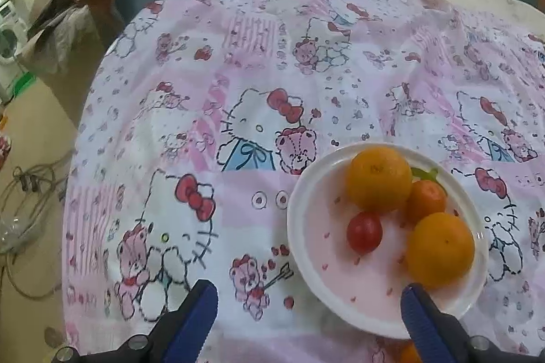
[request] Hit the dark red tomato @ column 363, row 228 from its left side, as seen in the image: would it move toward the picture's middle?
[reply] no
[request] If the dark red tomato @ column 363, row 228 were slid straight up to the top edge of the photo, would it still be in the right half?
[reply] yes
